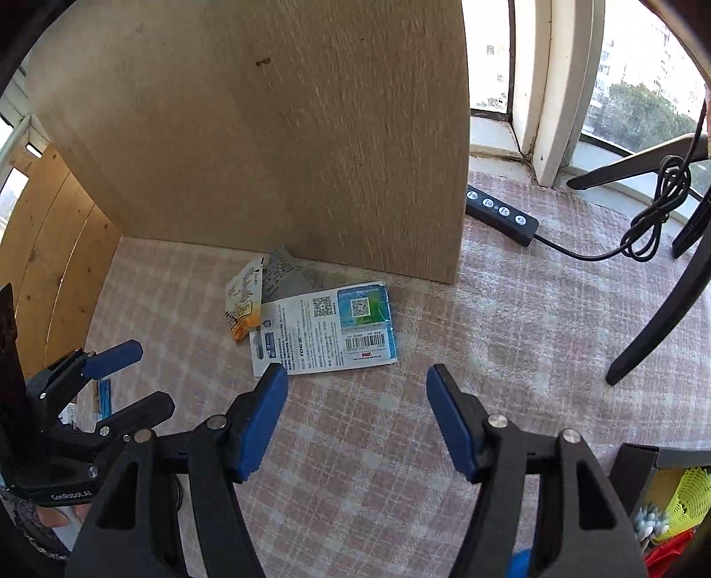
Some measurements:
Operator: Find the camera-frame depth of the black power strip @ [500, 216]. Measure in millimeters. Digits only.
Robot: 169
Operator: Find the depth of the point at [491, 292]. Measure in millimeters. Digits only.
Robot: 167
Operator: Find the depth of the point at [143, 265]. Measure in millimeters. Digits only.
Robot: 300
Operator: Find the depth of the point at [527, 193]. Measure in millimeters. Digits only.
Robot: 182
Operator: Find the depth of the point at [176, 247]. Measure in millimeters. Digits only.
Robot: 281
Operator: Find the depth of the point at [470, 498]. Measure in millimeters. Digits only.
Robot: 126
